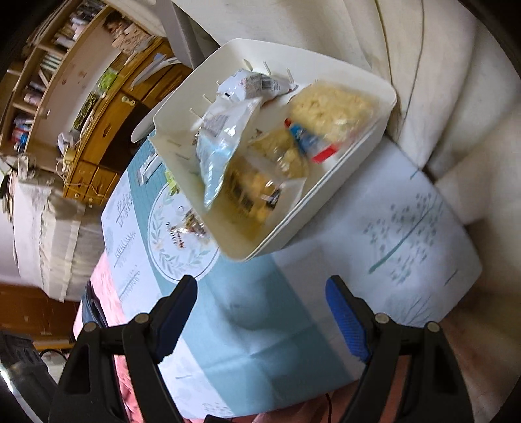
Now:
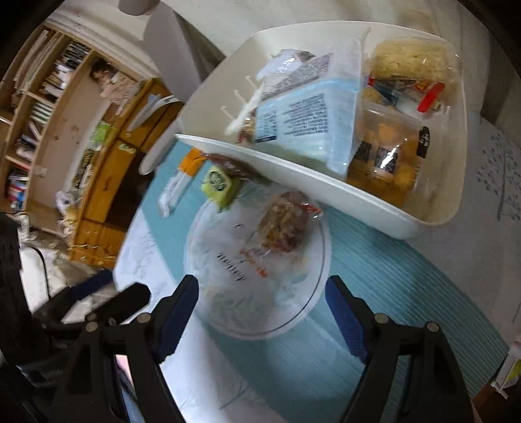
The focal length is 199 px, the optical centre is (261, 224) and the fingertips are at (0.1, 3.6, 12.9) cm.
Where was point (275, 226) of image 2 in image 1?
[192, 218]
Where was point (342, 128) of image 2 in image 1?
[213, 182]
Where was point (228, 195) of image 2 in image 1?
[176, 186]
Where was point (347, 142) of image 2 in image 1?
[214, 192]
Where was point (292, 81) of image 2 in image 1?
[211, 126]
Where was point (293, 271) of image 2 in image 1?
[201, 247]
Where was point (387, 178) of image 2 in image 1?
[247, 214]
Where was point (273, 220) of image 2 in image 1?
[192, 214]
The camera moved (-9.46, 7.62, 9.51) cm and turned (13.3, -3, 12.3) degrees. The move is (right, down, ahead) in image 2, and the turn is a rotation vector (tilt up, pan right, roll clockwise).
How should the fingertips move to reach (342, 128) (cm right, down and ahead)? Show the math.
Match in image 1: (213, 182)
Lens distortion: too large to triangulate
Depth ≈ 11.0 cm
Right of the camera ≈ 5.2 cm
Down from the camera ≈ -6.1 cm
Offset = (right, down, depth) − fingertips = (5.2, -6.1, 11.0) − (0.1, 3.6, 12.9) = (5.1, -9.7, -1.9) cm
Would closing now pinch that exact spot? no
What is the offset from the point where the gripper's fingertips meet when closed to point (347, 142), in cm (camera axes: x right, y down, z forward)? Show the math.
Match in image 1: (214, 192)
Lens distortion: too large to triangulate
Depth ≈ 11.1 cm
Right of the camera ≈ 5.5 cm
Down from the camera ≈ -5.2 cm
Offset = (right, down, depth) − fingertips = (5.5, -5.2, 11.1) − (0.1, 3.6, 12.9) = (5.4, -8.8, -1.8) cm
Would closing now pinch that exact spot? no
